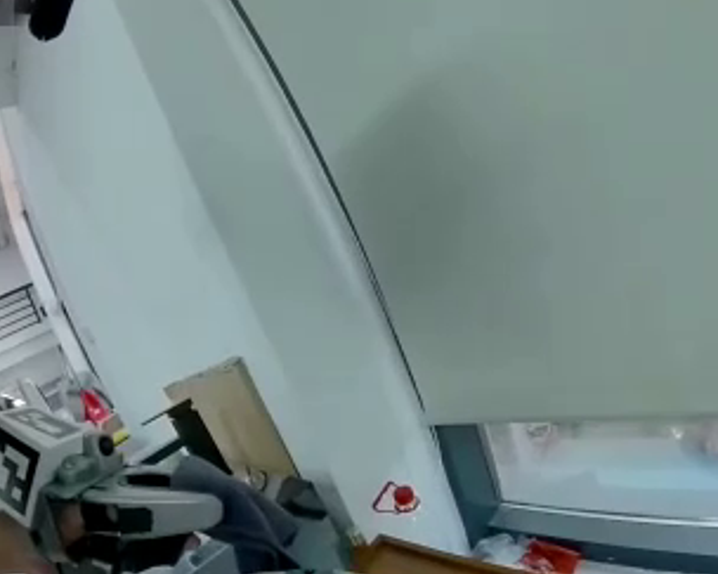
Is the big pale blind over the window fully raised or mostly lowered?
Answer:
Mostly lowered
Estimate how far from the lens the spot at <246, 511> is.
Answer:
21.5 cm.
What's the spatial distance between the spot at pixel <513, 268> and the spot at <246, 511>?
Answer:
42.1 cm.
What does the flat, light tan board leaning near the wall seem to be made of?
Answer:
It seems to be made of wood.
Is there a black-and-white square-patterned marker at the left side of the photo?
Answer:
Yes, there is a black-and-white marker at the left side.
Calculate the distance from the spot at pixel <15, 426> to the spot at pixel <497, 556>.
Answer:
80.8 cm.
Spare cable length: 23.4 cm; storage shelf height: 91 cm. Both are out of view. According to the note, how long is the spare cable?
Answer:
23.4 cm
